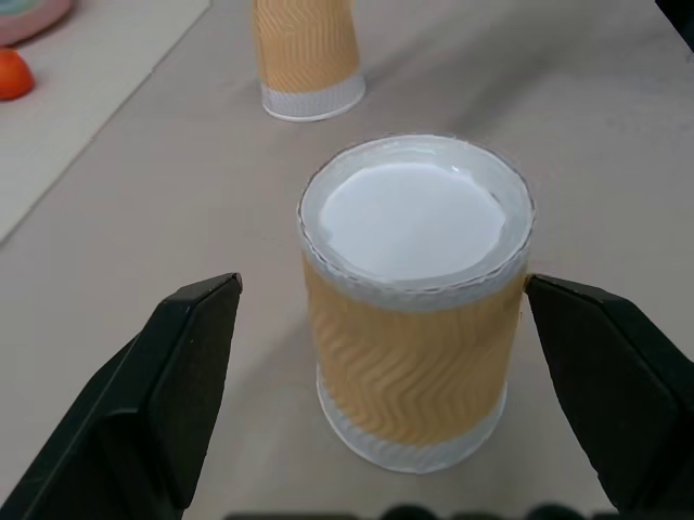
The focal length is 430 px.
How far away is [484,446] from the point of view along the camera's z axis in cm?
13.8

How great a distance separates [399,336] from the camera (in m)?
0.10

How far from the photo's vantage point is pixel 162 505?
0.214ft

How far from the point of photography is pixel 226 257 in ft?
0.72

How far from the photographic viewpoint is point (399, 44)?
0.35 metres

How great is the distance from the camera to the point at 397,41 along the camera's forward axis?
350 millimetres

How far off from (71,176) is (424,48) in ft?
0.92

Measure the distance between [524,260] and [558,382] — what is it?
0.089ft

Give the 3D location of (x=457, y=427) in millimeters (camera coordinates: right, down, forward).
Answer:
(32, 49, 125)

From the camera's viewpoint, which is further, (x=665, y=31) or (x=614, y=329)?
(x=665, y=31)

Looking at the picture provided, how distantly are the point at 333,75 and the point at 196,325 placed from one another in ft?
0.81

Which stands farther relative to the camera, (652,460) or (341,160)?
(341,160)

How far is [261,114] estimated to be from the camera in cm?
30.3

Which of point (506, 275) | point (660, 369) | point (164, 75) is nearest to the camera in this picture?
point (660, 369)

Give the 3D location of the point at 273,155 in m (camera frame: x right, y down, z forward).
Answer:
(-0.047, -0.068, 0.270)

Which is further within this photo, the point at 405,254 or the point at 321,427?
the point at 321,427

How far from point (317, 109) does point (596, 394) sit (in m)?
0.26

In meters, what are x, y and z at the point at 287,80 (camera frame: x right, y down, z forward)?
(-0.039, -0.119, 0.277)

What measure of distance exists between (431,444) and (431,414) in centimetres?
1.7

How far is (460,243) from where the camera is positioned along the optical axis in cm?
9.6

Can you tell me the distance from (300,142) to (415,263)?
0.663ft

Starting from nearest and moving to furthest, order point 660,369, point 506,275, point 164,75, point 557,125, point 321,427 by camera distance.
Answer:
point 660,369, point 506,275, point 321,427, point 557,125, point 164,75

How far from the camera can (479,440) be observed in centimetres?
13.5
